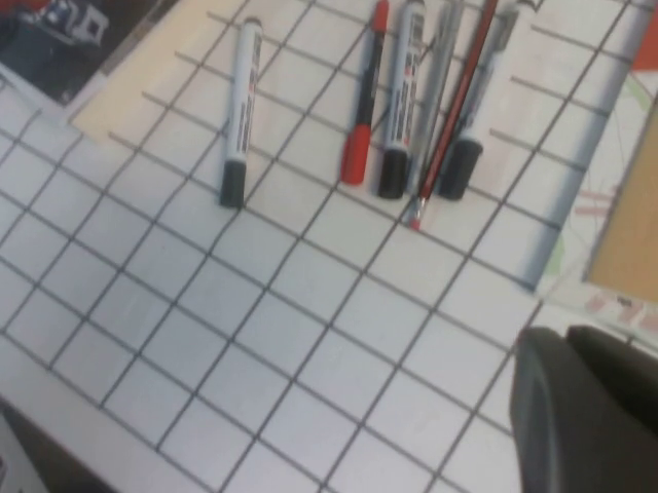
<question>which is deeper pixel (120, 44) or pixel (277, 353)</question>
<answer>Pixel (120, 44)</answer>
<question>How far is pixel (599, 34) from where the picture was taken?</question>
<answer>392 mm</answer>
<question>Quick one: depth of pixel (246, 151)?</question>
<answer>416 mm</answer>
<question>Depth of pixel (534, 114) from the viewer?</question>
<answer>385 mm</answer>
